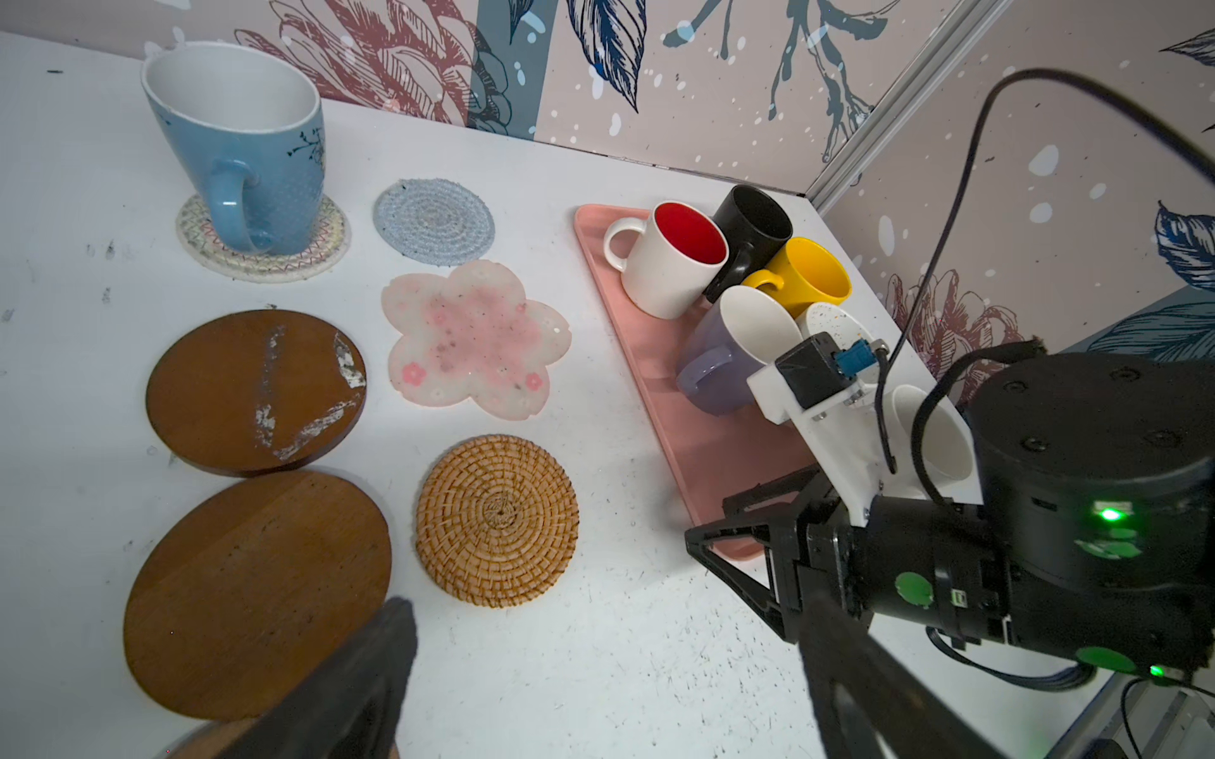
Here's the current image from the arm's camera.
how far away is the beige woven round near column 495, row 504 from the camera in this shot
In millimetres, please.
287
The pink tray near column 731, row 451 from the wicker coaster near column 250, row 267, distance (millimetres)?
408
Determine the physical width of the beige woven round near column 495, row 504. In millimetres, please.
105
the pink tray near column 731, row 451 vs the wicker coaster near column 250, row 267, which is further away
pink tray
